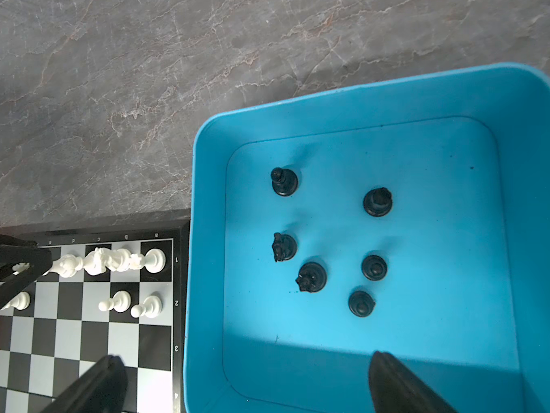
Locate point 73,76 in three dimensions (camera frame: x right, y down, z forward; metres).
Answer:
(-0.232, -0.140, 0.291)

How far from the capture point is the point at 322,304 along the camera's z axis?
19.5 centimetres

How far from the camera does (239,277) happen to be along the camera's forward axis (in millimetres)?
211

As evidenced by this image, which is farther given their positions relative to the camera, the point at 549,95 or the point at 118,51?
the point at 118,51

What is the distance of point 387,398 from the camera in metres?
0.087

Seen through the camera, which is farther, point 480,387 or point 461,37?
point 461,37

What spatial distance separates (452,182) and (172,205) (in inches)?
8.32

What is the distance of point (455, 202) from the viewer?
0.186 meters

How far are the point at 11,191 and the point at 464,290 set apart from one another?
44.7 centimetres

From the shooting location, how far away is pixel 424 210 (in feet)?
0.620

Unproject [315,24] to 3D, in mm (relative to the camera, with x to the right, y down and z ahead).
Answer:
(31, -138, 228)

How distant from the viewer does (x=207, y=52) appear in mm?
250

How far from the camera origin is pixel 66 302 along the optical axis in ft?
0.757

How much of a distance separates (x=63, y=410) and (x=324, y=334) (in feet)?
0.523

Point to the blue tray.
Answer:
(370, 83)

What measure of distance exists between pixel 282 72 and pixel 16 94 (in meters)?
0.346

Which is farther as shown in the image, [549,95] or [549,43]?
[549,43]

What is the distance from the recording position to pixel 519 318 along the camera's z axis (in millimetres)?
167
